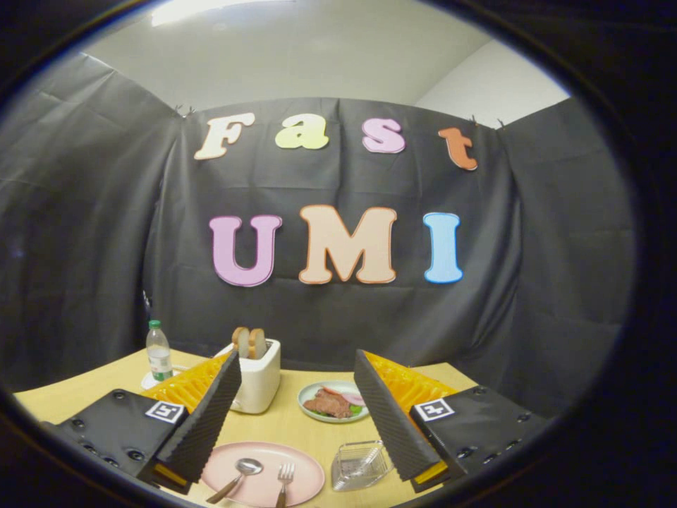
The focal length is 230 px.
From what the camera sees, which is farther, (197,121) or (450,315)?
(197,121)

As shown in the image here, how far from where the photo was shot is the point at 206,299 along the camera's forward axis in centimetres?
78.6

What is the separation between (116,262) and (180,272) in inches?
12.68

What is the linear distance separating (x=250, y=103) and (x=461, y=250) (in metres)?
1.31

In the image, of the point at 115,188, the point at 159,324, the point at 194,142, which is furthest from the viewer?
the point at 194,142

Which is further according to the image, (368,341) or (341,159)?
(341,159)

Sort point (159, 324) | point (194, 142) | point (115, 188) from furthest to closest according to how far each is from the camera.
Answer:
point (194, 142)
point (115, 188)
point (159, 324)

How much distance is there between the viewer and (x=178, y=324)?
2.516 feet

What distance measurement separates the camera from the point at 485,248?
32.13 inches

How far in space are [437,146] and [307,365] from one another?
3.953 ft

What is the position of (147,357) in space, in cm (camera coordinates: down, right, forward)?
(40.9, -64.0, 50.6)

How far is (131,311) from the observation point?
2.212ft

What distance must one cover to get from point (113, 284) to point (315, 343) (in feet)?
2.96

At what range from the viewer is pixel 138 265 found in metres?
0.74

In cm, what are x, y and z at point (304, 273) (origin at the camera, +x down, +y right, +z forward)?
(7.8, -12.0, 80.7)

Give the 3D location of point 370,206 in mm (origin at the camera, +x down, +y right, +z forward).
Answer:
(-204, 124, 849)

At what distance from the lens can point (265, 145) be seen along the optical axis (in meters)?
0.88

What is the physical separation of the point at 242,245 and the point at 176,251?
1.071 feet

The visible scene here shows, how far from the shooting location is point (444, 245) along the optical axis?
2.725 ft

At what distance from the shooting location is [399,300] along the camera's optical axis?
2.627 ft

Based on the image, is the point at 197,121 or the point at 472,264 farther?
the point at 197,121

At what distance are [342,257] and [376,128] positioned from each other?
2.323ft

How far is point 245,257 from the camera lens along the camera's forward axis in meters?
0.81
